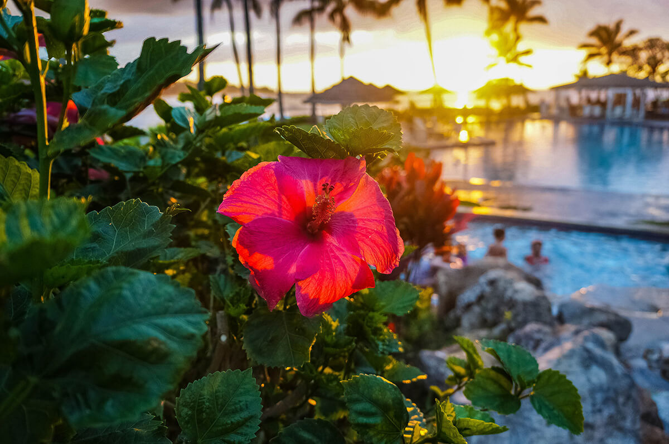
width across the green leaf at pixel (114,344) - 8 centimetres.
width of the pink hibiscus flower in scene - 13 centimetres.
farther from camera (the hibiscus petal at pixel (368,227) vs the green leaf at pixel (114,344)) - The hibiscus petal.
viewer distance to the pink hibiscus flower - 44 centimetres.
